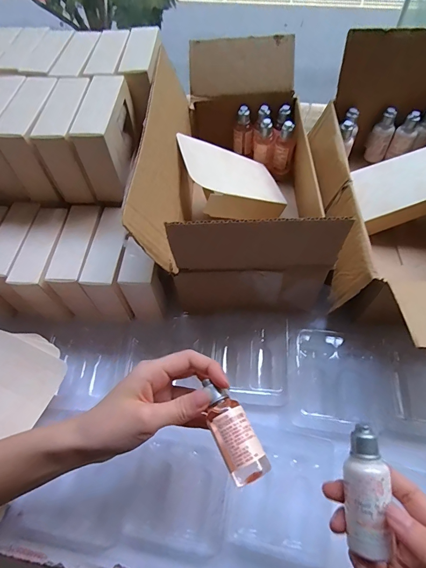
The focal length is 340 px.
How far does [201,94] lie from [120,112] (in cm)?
17.7

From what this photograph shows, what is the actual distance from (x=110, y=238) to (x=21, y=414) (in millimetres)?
201

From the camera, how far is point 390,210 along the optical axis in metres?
0.439

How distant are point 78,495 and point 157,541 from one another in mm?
85

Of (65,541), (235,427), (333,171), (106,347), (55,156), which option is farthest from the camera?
(333,171)

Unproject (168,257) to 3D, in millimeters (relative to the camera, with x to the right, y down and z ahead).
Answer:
(-45, -27, 343)

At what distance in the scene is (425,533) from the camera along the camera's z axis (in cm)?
19.7

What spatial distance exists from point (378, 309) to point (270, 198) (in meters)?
0.201

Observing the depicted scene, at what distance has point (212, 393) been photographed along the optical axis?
10.42 inches

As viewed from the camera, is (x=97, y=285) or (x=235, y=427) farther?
(x=97, y=285)

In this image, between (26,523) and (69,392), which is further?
(69,392)

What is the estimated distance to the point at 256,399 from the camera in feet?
1.214

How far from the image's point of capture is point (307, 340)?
1.276 feet

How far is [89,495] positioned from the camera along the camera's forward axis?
32.5 centimetres

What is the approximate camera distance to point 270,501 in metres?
0.316

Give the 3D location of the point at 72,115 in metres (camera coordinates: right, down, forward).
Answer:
(-0.147, -0.176, 0.357)

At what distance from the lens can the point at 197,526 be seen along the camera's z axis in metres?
0.312

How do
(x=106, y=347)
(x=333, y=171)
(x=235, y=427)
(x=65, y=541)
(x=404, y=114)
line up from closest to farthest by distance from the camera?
(x=235, y=427) → (x=65, y=541) → (x=106, y=347) → (x=333, y=171) → (x=404, y=114)

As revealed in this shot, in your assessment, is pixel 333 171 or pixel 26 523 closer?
pixel 26 523

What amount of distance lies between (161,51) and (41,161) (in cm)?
21.8

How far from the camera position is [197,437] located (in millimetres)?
344

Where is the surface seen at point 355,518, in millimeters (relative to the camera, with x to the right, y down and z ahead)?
(92, 152, 221)

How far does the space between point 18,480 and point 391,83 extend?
0.631 m
